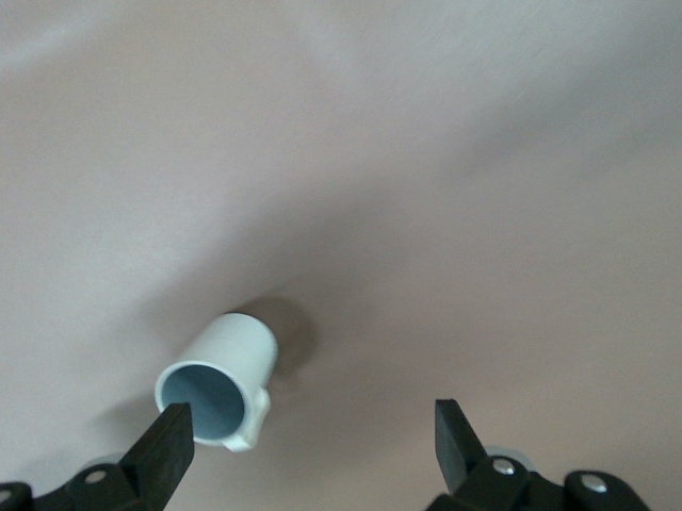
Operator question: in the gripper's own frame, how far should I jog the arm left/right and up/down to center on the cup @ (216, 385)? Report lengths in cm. 8.9 left; 6.2 down
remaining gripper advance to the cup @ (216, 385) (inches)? 6.3
